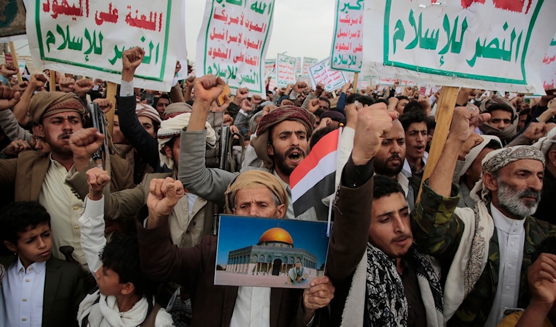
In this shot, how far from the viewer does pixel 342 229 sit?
58.7 inches

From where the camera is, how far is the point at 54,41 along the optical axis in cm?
280

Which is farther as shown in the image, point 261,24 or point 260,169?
point 261,24

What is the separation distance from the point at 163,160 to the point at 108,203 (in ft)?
1.95

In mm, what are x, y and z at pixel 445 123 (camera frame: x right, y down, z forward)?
(1137, -273, 2375)

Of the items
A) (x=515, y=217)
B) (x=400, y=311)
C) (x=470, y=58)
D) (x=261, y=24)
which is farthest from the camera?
(x=261, y=24)

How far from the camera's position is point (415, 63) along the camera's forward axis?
244 centimetres

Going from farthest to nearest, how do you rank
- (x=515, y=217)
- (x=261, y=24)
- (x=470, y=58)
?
(x=261, y=24) → (x=470, y=58) → (x=515, y=217)

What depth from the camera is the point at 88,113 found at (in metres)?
3.20

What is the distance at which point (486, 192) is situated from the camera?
7.54 feet

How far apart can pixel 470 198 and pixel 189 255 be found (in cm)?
242

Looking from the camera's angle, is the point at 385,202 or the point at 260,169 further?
the point at 260,169

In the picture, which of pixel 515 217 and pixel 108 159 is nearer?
pixel 515 217

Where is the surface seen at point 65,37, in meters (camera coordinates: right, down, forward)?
(-1.70, -1.01, 2.81)

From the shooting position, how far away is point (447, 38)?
2.52 m

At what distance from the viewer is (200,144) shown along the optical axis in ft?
7.22

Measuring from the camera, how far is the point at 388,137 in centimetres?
292

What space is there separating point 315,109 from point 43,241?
188 inches

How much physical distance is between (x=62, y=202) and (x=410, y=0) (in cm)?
274

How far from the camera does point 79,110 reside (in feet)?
8.48

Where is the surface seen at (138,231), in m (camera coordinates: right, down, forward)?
(-0.66, 0.32, 1.65)

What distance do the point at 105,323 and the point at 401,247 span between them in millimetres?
1716

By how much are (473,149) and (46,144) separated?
139 inches
